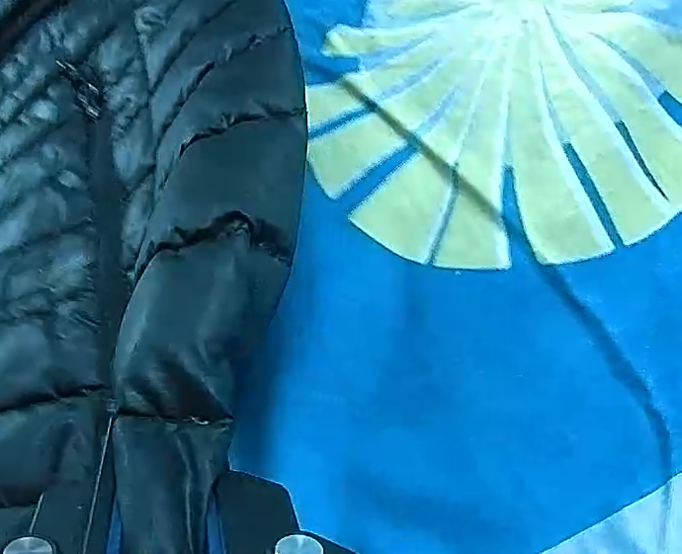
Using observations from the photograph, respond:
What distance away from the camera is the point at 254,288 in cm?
12.8

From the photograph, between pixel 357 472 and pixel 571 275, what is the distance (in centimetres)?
6.3

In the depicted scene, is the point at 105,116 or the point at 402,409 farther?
the point at 105,116

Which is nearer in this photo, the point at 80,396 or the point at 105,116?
the point at 80,396

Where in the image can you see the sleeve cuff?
[165,498]

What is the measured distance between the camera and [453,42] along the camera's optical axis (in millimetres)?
166

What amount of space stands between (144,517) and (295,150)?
9.2cm

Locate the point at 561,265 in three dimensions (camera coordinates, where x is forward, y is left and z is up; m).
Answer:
(0.127, -0.049, 0.003)

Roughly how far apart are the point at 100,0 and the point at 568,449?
0.976 ft

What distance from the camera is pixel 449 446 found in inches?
4.87

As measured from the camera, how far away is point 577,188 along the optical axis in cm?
13.2

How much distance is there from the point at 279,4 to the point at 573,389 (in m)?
0.14

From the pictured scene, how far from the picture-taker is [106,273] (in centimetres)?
18.1

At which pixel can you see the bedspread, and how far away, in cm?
(659,340), 11.0 cm

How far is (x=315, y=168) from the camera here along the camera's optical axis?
17.5cm

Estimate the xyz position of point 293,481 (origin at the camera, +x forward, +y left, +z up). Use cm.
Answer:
(13.8, 1.0, -4.8)

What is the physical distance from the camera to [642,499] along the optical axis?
0.326ft

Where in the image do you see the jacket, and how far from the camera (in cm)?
[27,182], 23.3 cm

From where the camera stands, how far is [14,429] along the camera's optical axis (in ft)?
0.52

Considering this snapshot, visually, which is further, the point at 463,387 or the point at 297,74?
the point at 297,74
